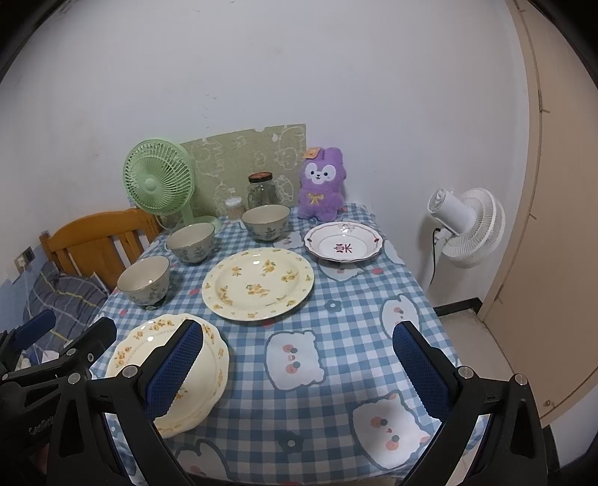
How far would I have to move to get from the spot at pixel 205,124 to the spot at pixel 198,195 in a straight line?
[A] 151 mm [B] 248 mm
[B]
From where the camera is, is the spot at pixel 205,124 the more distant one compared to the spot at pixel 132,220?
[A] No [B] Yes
[A]
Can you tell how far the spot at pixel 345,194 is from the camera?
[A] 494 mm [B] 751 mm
[B]
